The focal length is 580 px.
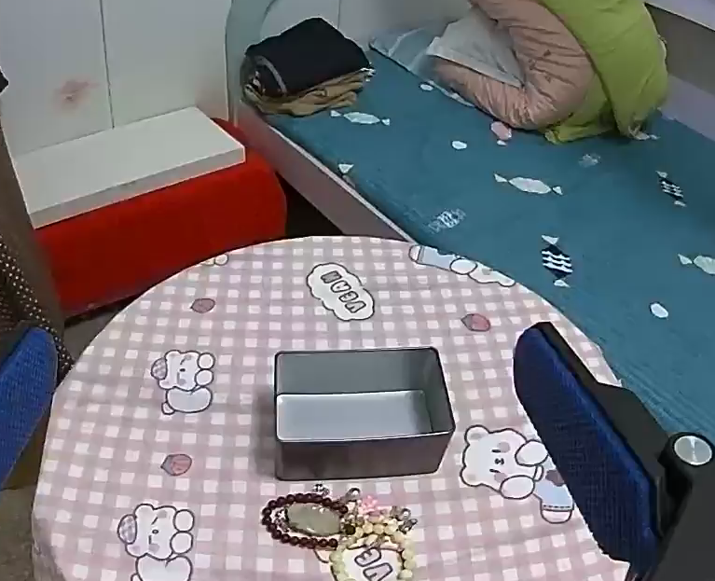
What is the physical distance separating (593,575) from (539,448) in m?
0.14

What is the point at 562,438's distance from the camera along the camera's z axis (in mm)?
103

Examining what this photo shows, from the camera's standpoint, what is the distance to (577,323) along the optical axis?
40.43 inches

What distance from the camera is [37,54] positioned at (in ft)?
4.00

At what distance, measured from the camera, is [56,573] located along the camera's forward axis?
38.0 centimetres

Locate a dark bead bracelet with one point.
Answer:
[301,518]

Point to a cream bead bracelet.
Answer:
[376,562]

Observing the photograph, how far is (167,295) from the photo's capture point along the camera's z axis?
62.3cm

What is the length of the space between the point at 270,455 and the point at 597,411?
1.431 ft

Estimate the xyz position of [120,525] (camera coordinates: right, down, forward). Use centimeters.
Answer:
(-18.6, 20.6, 42.2)

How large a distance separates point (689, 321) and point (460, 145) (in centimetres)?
75.8

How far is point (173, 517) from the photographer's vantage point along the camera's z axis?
437 millimetres

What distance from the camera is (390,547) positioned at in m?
0.44

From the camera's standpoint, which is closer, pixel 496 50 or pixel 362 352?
pixel 362 352

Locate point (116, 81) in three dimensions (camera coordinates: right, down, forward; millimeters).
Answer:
(-669, -565, 1411)

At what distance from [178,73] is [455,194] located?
0.88 metres

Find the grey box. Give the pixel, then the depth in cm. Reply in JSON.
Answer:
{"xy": [362, 413], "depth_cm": 53.3}

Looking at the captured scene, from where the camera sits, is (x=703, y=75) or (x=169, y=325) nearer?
(x=169, y=325)

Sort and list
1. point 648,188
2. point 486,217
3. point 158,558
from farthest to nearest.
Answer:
point 648,188 > point 486,217 > point 158,558

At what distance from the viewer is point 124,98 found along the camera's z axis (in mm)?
1458
